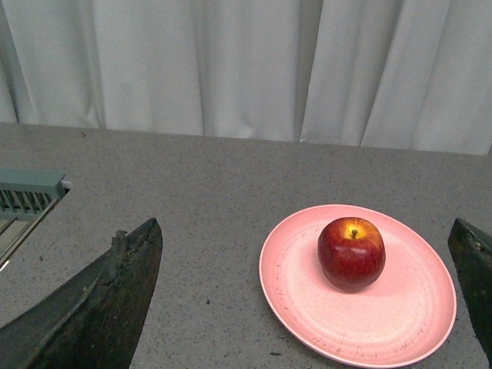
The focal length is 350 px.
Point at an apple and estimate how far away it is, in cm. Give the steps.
Location: (351, 253)
Edges: (344, 217), (359, 290)
Apparent size = sqrt((359 - 344)^2 + (290 - 217)^2) = 75 px
Real size ≈ 8.3 cm
Distance = focal length * real size / apparent size = 350 * 8.3 / 75 = 38.7 cm
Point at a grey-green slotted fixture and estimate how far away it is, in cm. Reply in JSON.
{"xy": [25, 196], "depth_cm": 57.7}
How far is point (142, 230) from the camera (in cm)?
9.0
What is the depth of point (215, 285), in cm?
41.2
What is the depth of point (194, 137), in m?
0.713
